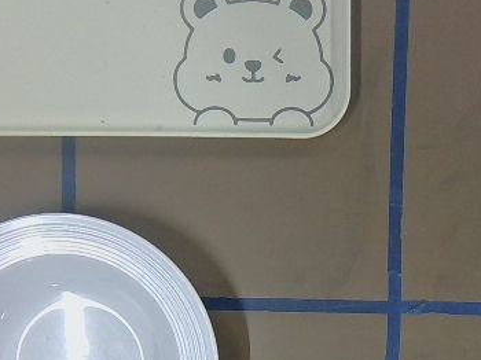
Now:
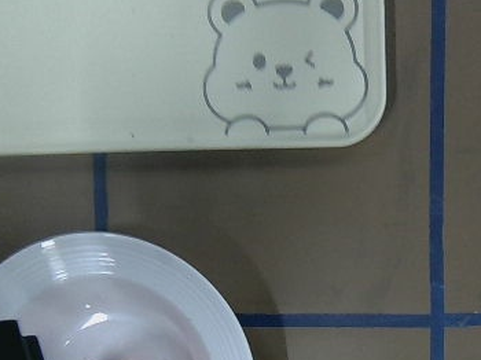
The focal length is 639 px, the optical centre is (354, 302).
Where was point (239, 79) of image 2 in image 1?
[210, 71]
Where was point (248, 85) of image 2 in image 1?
[217, 78]
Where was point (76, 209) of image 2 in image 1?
[44, 190]
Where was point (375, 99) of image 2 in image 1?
[340, 96]
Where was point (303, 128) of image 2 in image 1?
[269, 120]
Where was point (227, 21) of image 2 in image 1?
[199, 16]
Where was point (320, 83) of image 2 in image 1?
[288, 78]
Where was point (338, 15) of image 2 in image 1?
[307, 16]
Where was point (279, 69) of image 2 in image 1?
[248, 64]
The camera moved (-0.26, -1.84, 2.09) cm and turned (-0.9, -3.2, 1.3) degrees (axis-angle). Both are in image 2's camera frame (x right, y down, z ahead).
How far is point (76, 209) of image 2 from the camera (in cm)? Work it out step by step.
In image 1: (44, 190)
Lens distortion: small
Corrected for the turn = (44, 190) rotated by (0.9, 3.2, -1.3) degrees = (84, 189)
Parallax in y = 189 − 209 = -20 px
Pixels from centre = 189 − 302 = -113 px
Depth = (focal length × move down − pixels from centre × move ahead) ÷ parallax = (639 × (-1.84) − (-113) × 2.09) ÷ (-20) = (-1175.76 − (-236.17)) ÷ (-20) = -939.59 ÷ (-20) = 47.0 cm
